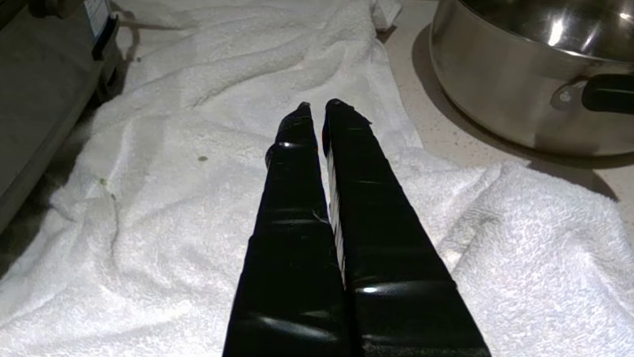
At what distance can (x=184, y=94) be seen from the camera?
46.3 centimetres

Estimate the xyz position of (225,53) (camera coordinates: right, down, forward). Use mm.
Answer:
(-95, -127, 502)

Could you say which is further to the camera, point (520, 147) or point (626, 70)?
point (520, 147)

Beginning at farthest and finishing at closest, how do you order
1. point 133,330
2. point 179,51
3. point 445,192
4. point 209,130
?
point 179,51 > point 209,130 > point 445,192 > point 133,330

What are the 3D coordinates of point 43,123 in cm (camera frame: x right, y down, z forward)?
(-19.3, -3.8, 34.1)

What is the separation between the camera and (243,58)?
492 mm

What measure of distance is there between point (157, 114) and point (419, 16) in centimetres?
32.7

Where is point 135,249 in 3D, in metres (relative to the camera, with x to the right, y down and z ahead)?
(-0.130, 0.051, 0.354)

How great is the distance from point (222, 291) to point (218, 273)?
14mm

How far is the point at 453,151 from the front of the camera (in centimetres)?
45.4

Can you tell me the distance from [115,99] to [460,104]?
0.314 m

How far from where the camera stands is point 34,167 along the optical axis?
1.100 ft

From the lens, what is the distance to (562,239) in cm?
30.3

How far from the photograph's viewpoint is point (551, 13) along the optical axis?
0.534 m

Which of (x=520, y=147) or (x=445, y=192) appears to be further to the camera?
(x=520, y=147)

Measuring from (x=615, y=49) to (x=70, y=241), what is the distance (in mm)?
525

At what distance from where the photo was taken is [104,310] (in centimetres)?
32.4

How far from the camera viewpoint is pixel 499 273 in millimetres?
295

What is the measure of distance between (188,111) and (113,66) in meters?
0.080

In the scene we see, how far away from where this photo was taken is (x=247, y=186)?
396 mm

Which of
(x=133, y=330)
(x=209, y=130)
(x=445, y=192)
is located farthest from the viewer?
(x=209, y=130)

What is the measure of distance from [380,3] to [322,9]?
65 mm
